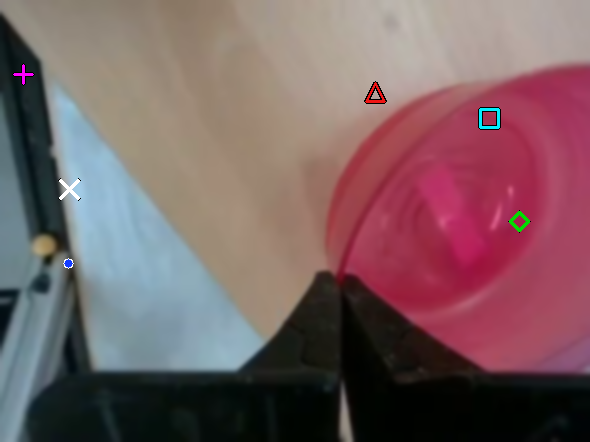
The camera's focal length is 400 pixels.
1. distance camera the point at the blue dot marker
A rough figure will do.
0.22 meters
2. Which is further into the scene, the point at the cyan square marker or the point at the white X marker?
the point at the white X marker
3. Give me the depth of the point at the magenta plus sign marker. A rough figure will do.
0.20 meters
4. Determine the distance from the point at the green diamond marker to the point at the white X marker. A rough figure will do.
0.22 meters
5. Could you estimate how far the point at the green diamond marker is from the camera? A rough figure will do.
0.16 meters
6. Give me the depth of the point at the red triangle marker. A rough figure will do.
0.16 meters
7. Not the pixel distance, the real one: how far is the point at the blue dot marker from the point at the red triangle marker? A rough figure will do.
0.19 meters
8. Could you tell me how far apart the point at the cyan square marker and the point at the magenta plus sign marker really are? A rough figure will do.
0.22 meters
